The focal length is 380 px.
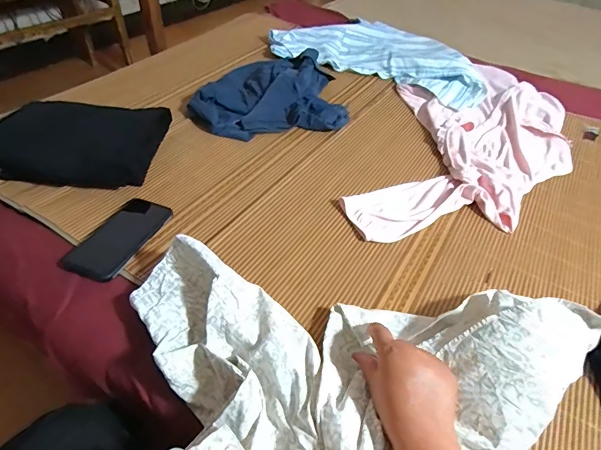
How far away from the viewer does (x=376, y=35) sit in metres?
1.149

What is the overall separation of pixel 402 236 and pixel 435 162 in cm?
25.5

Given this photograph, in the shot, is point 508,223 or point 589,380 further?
point 508,223

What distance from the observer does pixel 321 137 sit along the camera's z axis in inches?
32.44

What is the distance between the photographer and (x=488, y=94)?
991 millimetres

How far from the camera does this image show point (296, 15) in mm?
1237

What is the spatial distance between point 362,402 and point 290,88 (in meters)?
0.677

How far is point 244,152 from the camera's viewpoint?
0.768 metres

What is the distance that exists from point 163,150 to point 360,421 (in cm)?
59.5

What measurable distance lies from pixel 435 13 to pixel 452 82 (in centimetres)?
65.0

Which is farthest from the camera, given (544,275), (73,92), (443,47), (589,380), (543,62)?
(543,62)

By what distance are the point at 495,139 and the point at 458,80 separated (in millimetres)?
216

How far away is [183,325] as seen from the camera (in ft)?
1.538

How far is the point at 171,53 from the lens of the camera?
987 millimetres

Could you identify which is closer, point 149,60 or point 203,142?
point 203,142

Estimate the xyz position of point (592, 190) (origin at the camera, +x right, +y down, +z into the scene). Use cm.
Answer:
(60.7, -7.1, 79.9)

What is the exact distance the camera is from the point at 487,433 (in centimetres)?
37.7

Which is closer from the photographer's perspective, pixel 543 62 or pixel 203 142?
pixel 203 142

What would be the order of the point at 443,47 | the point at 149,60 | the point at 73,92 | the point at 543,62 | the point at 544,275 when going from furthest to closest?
the point at 543,62
the point at 443,47
the point at 149,60
the point at 73,92
the point at 544,275

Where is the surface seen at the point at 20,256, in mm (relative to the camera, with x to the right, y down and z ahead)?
(-392, 44, 537)

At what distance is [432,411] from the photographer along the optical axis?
35.9 centimetres

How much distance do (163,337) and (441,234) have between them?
463 mm

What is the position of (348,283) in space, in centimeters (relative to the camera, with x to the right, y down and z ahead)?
(7.1, 8.7, 57.0)
